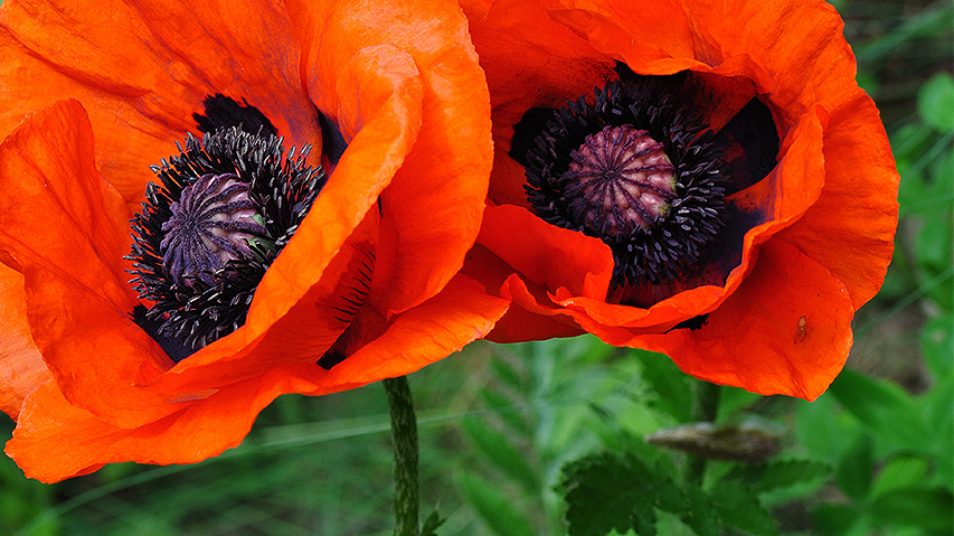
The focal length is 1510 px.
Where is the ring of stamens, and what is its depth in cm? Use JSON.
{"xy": [215, 234], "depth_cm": 27.3}
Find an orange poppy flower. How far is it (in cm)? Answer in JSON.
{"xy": [224, 201], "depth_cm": 27.6}
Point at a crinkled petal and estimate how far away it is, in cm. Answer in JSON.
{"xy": [126, 84], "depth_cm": 29.6}
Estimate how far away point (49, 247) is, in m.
0.266
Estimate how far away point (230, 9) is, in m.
0.285
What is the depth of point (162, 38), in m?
0.294
